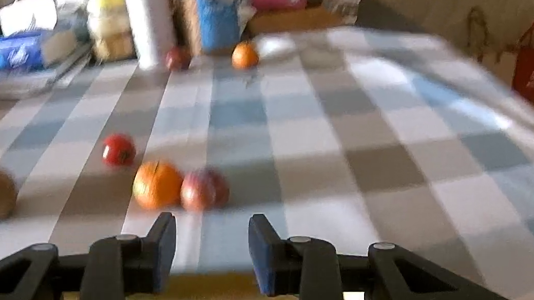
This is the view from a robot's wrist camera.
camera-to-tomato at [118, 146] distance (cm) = 35.5
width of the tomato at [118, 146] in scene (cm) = 3.2
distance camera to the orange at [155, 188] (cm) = 29.6
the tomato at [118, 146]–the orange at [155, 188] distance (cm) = 7.9
